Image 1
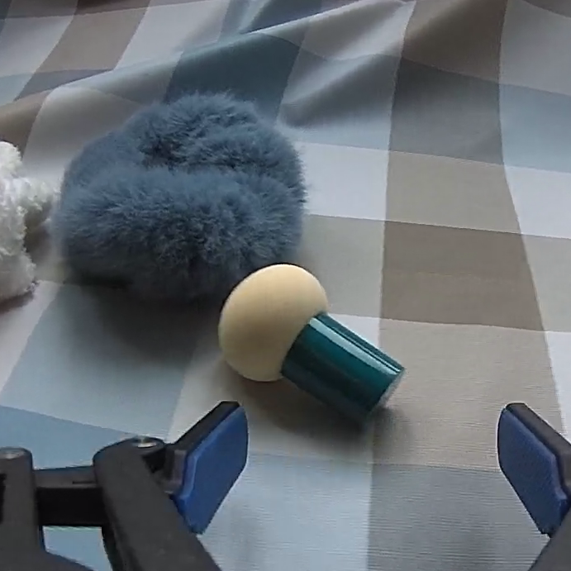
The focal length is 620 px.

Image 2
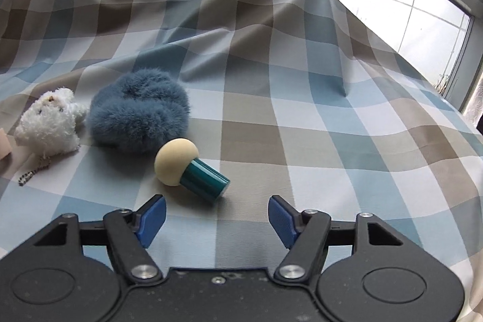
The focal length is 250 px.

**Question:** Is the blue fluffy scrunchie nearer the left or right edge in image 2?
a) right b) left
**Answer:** b)

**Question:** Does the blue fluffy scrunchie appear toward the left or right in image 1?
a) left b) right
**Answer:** a)

